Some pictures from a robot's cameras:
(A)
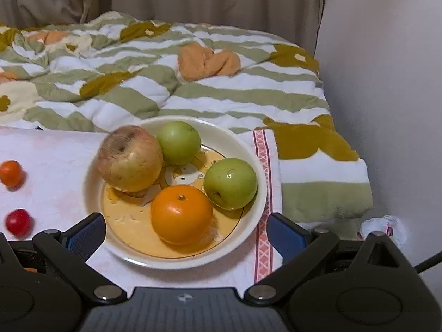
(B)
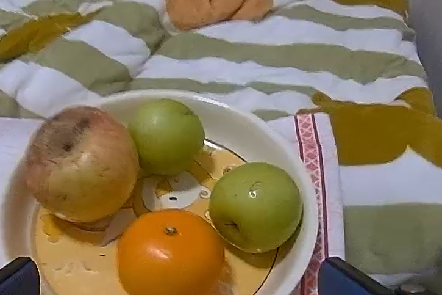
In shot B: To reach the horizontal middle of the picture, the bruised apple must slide right.
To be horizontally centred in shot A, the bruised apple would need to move right.
